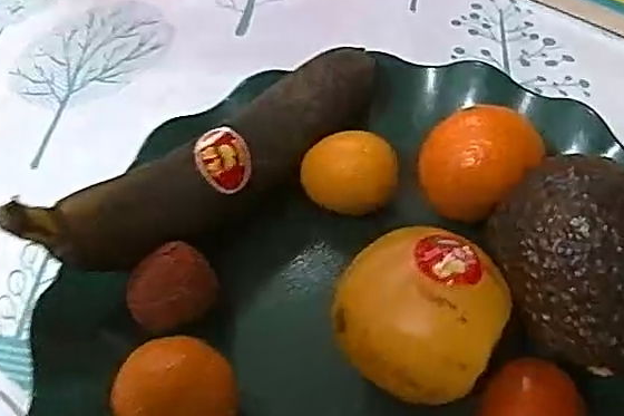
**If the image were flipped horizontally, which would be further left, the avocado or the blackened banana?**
the avocado

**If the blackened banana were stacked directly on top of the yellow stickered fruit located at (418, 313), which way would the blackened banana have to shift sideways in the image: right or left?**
right

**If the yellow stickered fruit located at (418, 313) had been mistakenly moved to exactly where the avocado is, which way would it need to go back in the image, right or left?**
left

